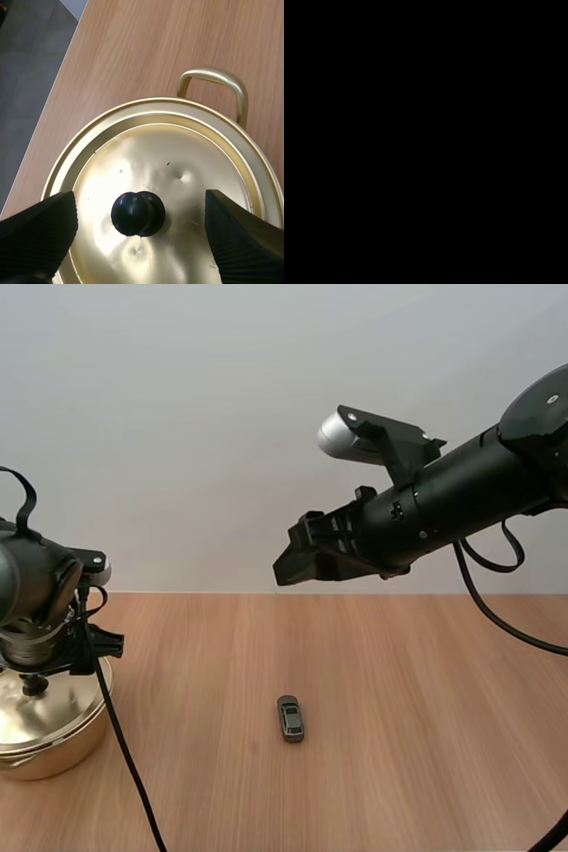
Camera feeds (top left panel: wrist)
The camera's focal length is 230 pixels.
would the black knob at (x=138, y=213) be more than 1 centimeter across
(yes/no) Yes.
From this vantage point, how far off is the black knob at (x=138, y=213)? 12.4 centimeters.
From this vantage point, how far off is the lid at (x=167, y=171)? 15.6 centimeters.
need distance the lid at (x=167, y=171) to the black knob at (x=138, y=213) 4.0 centimeters.
